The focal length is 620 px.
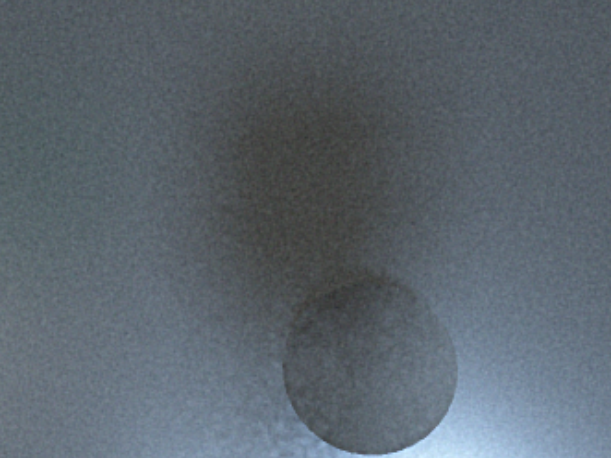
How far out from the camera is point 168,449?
94 millimetres

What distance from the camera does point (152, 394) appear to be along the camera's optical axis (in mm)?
97

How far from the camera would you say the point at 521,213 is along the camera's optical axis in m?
0.102

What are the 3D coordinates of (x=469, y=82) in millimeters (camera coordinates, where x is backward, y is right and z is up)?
(-110, 26, 24)

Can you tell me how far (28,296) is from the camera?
103 millimetres

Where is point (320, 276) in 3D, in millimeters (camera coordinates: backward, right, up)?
(-101, 2, -8)

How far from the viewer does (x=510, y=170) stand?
0.105 metres

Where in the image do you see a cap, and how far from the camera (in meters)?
(370, 368), 0.082 meters

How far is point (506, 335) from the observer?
0.317 ft

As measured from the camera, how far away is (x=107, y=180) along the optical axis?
109mm

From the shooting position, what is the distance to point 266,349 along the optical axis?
0.321 ft
